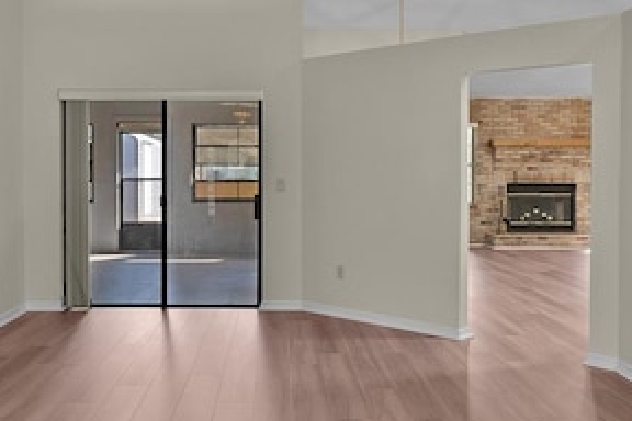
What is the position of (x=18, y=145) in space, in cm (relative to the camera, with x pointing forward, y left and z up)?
(497, 274, 60)

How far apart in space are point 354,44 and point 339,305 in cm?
439

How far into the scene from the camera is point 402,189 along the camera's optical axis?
4.73 m

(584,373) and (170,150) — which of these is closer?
(584,373)

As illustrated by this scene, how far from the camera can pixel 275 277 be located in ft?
17.3

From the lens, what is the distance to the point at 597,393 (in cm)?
340

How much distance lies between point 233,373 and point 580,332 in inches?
115

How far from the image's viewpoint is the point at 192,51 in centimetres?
510

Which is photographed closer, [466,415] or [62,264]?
[466,415]

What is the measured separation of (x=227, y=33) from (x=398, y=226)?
2.37 m

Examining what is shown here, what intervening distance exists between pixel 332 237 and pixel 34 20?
3.40m

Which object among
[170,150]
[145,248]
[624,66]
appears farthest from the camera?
[145,248]

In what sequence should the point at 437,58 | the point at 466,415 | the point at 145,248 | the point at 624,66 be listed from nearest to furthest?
the point at 466,415 < the point at 624,66 < the point at 437,58 < the point at 145,248

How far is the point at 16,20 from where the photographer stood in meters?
4.84

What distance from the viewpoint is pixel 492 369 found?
150 inches

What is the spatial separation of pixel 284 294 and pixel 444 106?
7.37ft

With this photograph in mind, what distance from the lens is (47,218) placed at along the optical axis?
5.09m

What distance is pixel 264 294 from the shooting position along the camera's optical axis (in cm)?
527

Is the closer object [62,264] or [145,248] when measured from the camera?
[62,264]

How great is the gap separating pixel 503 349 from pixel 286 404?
1909 mm

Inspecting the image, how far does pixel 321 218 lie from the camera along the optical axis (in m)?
5.16

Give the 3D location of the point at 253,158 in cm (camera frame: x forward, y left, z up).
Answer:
(543, 63, 52)

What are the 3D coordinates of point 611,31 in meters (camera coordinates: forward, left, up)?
(3.72, -1.93, 1.19)
